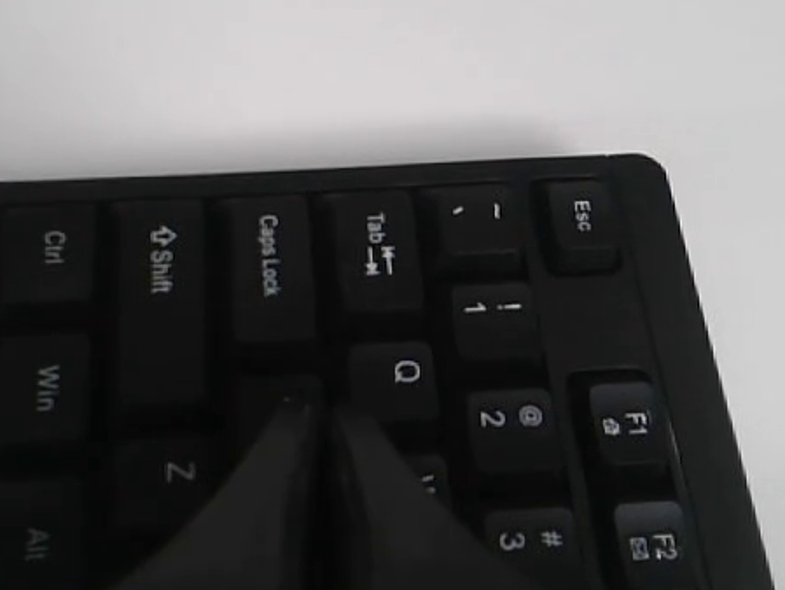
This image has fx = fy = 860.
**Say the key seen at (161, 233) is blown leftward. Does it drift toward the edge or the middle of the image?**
The edge.

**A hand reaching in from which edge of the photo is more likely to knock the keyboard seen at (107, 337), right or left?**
Left.

